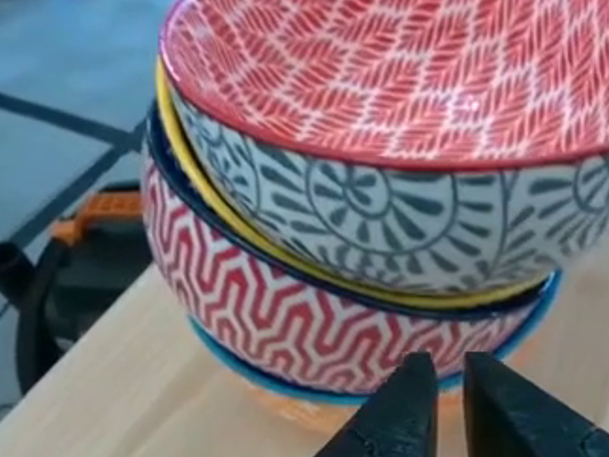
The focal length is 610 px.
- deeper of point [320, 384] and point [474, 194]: point [320, 384]
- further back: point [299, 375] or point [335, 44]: point [335, 44]
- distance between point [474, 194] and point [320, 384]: 2.7 inches
